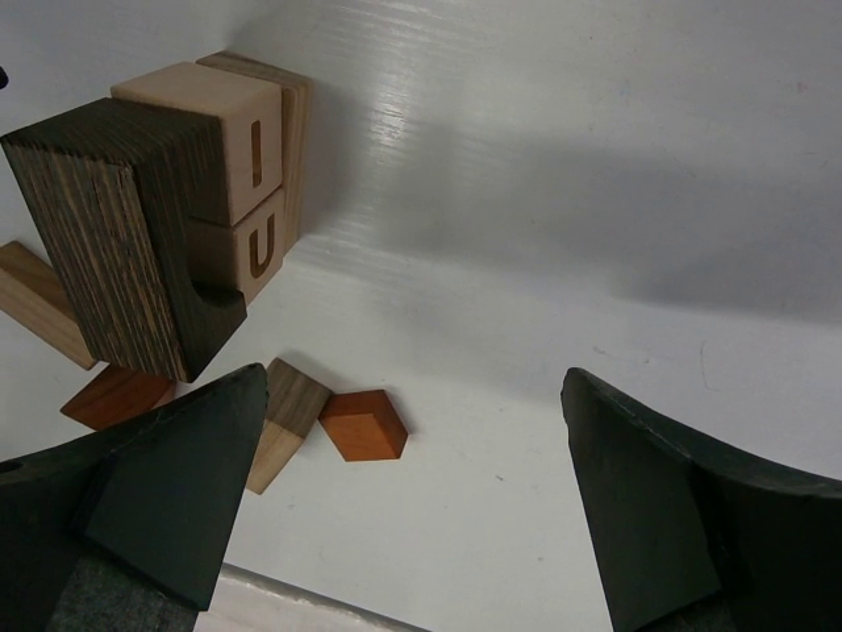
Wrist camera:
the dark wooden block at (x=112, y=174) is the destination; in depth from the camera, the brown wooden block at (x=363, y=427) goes closer
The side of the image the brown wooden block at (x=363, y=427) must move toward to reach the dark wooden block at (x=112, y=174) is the left.
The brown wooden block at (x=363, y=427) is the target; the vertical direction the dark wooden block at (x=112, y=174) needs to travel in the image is down.
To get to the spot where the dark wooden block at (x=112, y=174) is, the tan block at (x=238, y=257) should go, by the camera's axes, 0.7 centimeters left, 1.1 centimeters up and 4.6 centimeters back.
